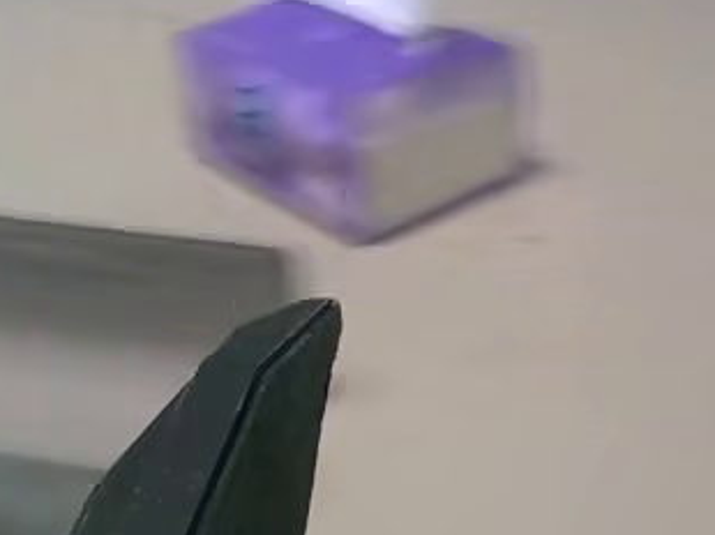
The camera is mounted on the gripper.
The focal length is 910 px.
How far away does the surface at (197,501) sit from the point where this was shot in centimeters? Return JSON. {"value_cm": 8.3}
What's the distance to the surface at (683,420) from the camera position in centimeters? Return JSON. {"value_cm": 26.2}
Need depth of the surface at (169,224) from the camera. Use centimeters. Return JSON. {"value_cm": 36.8}
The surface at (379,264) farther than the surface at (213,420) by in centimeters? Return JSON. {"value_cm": 24.9}
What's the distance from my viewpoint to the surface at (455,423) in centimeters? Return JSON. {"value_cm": 26.4}
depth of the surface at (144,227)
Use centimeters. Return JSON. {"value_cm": 36.6}
